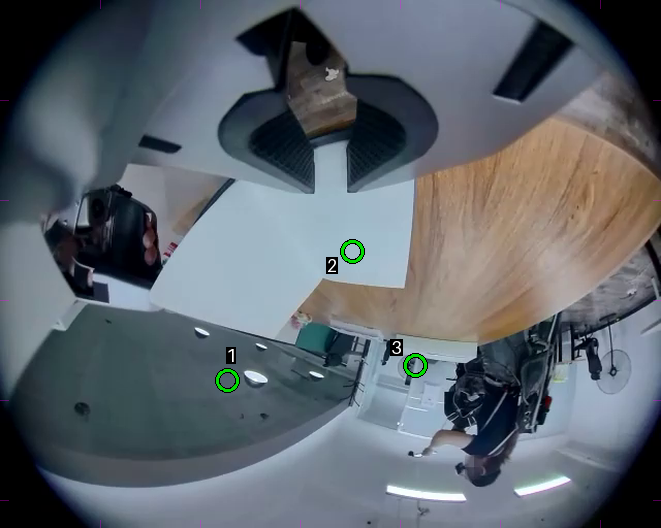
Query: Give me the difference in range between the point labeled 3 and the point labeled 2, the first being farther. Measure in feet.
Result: The front-to-back separation from the point labeled 2 back to the point labeled 3 is 7.9 feet.
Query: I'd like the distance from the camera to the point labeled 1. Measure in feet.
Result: From the look of it, the point labeled 1 is 10.0 feet from the camera.
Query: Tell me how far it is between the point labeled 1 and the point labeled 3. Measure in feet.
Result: Straight-line distance, the point labeled 1 to the point labeled 3: 14.6 feet.
